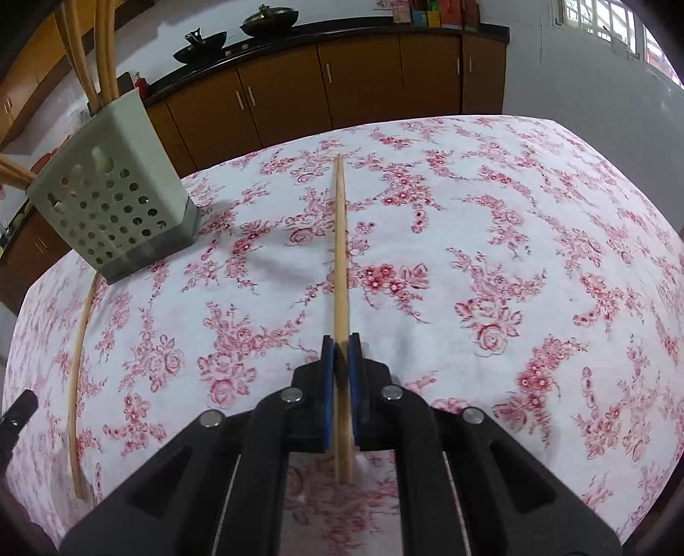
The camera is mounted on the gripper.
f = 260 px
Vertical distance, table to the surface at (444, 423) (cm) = 3.9
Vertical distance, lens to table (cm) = 12.6
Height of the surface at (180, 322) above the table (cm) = 0.0
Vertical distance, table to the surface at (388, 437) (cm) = 4.2
